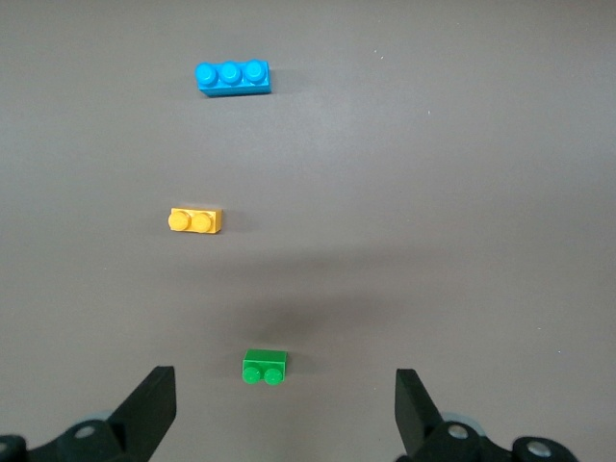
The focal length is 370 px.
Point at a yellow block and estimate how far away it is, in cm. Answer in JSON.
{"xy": [191, 220], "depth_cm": 51.6}
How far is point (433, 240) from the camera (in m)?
0.563
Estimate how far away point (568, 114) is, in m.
0.537
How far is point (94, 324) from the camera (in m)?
0.578
